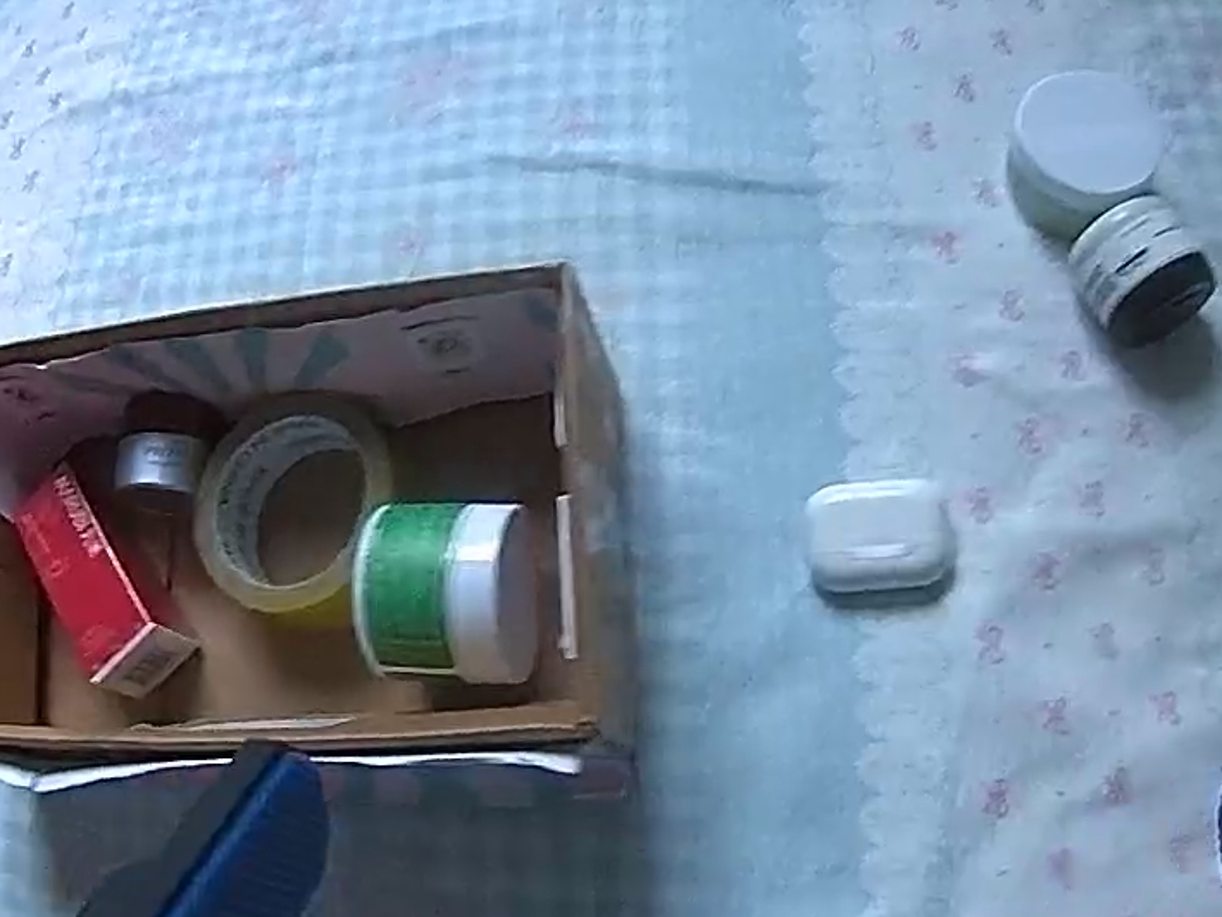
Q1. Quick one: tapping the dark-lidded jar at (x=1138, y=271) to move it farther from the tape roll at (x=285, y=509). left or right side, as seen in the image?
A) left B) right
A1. A

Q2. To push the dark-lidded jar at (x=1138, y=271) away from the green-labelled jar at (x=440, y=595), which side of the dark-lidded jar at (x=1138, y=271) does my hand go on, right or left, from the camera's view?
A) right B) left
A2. B

